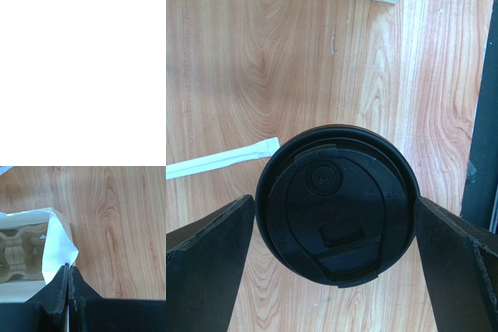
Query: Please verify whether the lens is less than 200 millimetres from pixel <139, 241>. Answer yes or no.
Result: no
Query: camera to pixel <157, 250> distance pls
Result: Roughly 389 millimetres from the viewpoint.
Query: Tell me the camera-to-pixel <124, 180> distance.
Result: Estimated at 378 millimetres.
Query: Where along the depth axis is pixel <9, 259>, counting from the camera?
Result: Maybe 351 millimetres.
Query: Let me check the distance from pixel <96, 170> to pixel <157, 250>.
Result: approx 203 millimetres
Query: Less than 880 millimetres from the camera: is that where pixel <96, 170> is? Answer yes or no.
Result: yes
